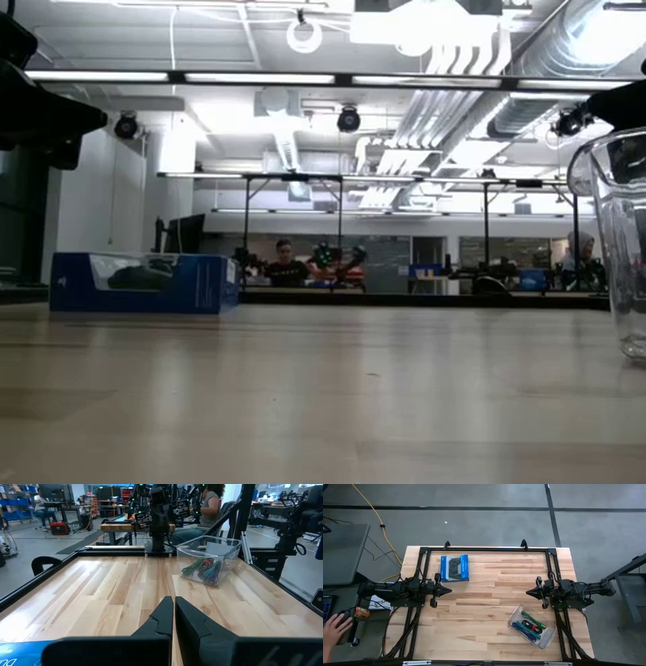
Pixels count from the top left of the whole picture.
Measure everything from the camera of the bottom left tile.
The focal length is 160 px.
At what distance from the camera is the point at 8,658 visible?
0.239 m

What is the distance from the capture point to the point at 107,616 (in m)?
0.361

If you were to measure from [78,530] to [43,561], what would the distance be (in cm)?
503.1

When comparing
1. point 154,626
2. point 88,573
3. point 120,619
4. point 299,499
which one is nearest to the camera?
point 154,626

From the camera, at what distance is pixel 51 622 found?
336 millimetres

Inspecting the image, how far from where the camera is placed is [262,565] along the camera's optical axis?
2.492ft

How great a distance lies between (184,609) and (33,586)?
1.802 ft

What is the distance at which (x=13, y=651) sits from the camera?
25.0 centimetres

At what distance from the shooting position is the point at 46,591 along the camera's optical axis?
1.499ft

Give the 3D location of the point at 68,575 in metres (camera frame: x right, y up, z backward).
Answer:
(-0.321, 0.002, -0.554)

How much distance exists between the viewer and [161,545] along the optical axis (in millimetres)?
733

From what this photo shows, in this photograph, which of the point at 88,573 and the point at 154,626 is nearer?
the point at 154,626

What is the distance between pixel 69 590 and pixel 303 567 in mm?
3580

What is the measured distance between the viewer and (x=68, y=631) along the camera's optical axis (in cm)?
31.6

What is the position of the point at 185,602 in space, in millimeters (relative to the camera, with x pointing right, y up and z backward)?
(13, -15, -94)

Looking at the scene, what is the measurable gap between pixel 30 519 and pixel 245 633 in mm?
6762

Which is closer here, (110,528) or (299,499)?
(299,499)
